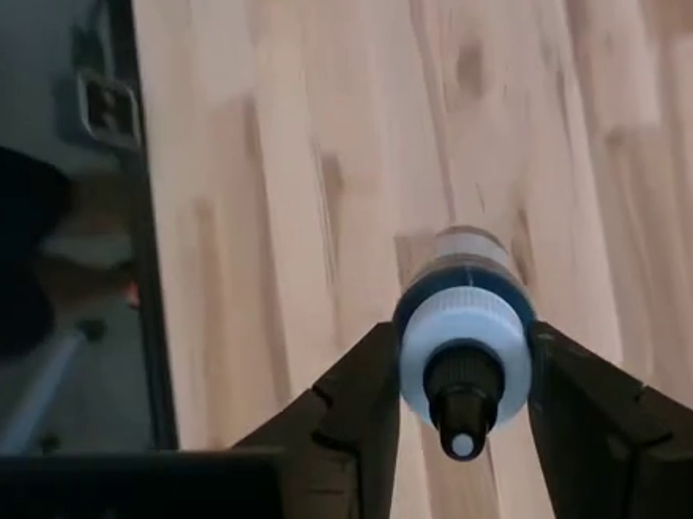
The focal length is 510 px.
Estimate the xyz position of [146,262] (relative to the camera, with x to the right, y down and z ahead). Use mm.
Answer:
(-151, 2, 411)

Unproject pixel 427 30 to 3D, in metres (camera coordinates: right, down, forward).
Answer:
(0.055, -0.154, 0.337)

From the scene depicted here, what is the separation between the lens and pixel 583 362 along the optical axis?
7.9 cm

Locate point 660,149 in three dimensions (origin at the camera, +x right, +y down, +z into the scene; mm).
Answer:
(188, -66, 283)

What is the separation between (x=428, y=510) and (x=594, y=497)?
0.292 metres

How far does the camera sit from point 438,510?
0.325 meters

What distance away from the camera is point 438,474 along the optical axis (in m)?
0.326

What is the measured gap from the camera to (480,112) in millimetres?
323

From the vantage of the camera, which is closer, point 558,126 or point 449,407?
point 449,407

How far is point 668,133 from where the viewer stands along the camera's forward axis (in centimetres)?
28.1

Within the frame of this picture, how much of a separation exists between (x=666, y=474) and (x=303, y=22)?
0.380 meters

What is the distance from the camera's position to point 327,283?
0.357m

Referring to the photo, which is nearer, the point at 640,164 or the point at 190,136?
the point at 640,164

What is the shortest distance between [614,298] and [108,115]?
367 millimetres

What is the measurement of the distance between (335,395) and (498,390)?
0.033 metres

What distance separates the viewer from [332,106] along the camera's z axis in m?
0.360

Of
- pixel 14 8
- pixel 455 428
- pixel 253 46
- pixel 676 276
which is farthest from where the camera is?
pixel 14 8

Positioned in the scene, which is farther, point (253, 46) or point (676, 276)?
point (253, 46)

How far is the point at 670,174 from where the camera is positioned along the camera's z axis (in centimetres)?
28.1

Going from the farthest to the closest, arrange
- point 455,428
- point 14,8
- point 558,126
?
point 14,8 → point 558,126 → point 455,428

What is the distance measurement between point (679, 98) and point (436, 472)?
27.7cm

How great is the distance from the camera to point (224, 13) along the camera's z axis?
395 millimetres

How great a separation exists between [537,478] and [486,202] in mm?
176
